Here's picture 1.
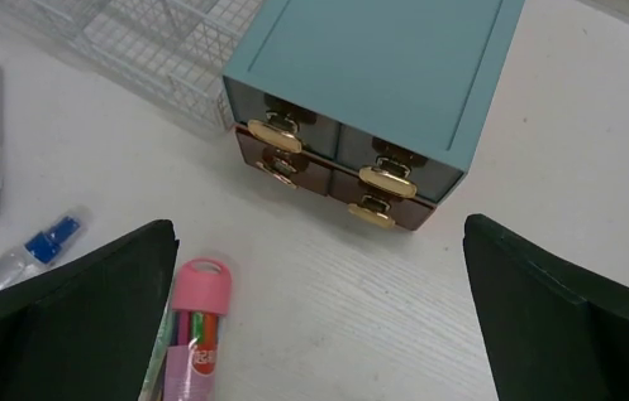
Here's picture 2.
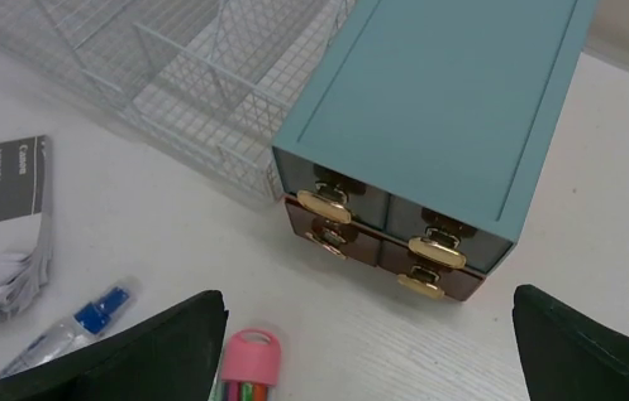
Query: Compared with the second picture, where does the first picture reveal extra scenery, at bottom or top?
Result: bottom
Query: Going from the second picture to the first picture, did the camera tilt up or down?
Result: down
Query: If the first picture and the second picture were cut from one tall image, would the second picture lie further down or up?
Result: up
